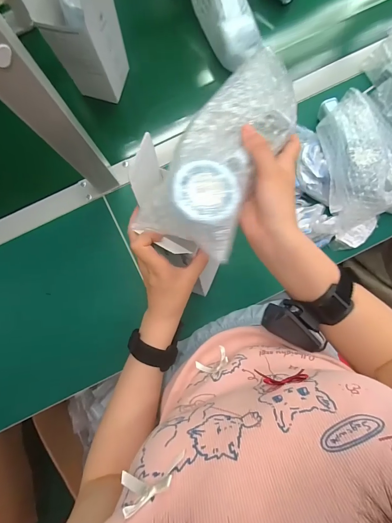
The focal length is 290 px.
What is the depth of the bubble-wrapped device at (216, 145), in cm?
27.9
